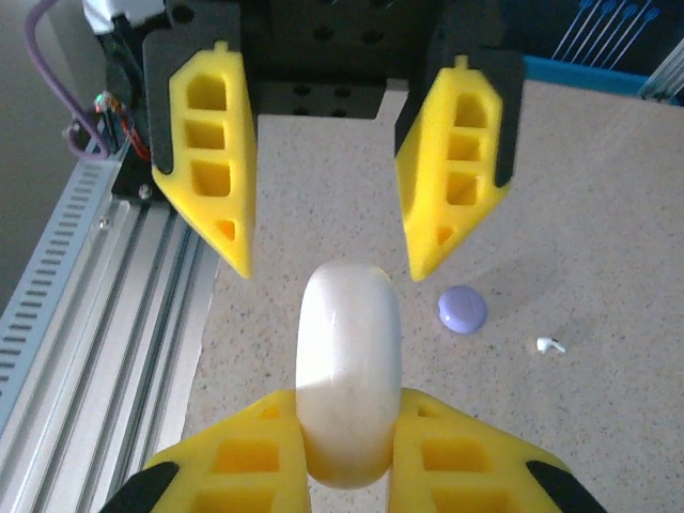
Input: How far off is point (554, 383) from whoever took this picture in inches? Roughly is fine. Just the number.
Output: 16
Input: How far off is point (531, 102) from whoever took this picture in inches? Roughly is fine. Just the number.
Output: 25
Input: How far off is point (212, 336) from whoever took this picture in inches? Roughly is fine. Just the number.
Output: 15
